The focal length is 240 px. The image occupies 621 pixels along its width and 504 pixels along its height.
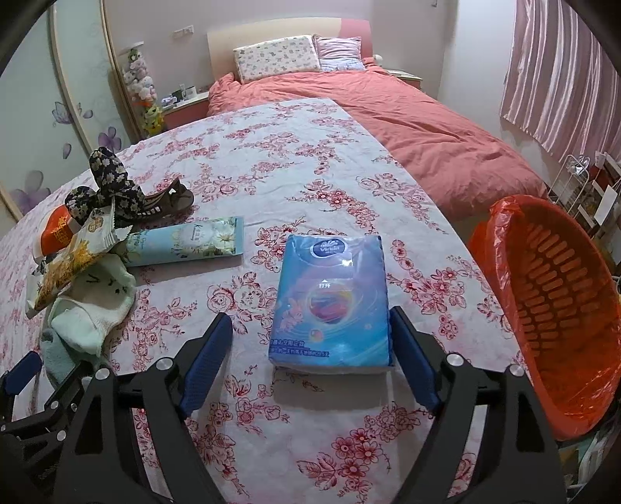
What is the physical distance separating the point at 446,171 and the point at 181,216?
2.362 feet

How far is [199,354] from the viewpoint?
0.08 meters

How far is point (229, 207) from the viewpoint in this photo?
178 mm

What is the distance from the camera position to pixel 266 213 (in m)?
0.17

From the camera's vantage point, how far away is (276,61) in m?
1.42

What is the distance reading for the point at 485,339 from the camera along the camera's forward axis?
105 millimetres

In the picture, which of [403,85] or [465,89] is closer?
[403,85]

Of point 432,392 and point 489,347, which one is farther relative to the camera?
point 489,347

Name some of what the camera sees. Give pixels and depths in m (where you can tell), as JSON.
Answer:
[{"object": "blue tissue pack", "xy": [330, 298], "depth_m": 0.106}, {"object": "orange-lined bin", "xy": [559, 310]}, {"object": "counter", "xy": [310, 163], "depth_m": 0.212}]

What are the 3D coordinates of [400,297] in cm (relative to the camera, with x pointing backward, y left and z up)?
(-12.7, -5.0, -2.5)

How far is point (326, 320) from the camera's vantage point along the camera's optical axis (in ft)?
0.33

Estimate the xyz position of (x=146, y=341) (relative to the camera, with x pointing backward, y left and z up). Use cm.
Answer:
(-11.3, 9.9, -5.4)

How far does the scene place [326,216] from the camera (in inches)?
6.57

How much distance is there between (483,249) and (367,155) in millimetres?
143

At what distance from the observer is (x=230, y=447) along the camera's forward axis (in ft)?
0.26

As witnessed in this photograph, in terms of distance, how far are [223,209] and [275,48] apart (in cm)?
199.9

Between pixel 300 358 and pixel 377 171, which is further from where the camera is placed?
pixel 377 171

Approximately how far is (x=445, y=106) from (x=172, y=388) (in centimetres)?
166.1
